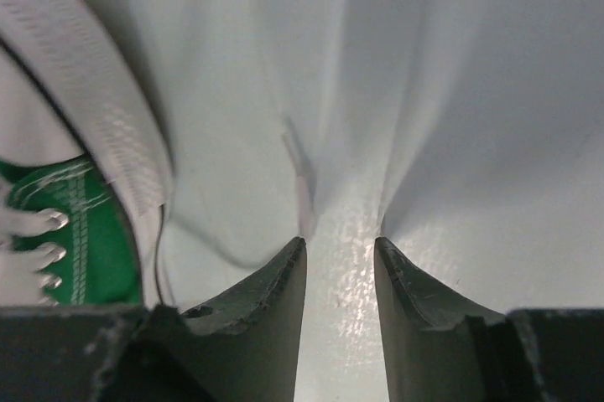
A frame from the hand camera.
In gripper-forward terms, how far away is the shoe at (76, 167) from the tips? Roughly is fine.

1 cm from the fingertips.

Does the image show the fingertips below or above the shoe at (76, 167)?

In the image, the fingertips are below the shoe at (76, 167).

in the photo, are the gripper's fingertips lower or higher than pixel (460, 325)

The gripper's fingertips are higher in the photo.

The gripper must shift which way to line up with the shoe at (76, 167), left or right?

I'm going with left.

